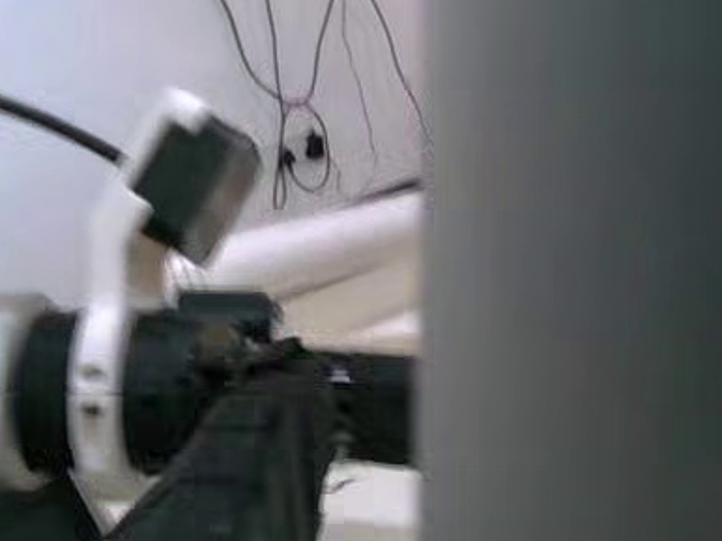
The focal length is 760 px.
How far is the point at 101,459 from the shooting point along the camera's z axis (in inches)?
8.14

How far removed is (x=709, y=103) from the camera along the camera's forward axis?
0.047 m

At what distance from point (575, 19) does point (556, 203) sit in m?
0.013

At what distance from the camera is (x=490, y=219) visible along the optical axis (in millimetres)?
52

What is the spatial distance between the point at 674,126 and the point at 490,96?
13 mm

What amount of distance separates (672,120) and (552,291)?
13 millimetres

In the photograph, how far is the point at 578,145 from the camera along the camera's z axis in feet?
0.157

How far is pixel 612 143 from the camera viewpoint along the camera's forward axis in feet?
0.154

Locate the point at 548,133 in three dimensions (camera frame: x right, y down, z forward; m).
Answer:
(0.012, -0.009, 0.049)

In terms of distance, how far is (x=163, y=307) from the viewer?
0.223 meters

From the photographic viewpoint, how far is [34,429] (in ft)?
0.678

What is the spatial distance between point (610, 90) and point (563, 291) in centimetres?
1.4

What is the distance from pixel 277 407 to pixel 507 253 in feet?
0.153

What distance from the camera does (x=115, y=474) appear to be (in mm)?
209

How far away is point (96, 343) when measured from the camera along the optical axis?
0.682 feet

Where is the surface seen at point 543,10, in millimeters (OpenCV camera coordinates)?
(13, -18, 53)

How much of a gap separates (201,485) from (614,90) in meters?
0.052

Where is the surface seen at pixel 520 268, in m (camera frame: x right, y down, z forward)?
(0.011, 0.000, 0.051)
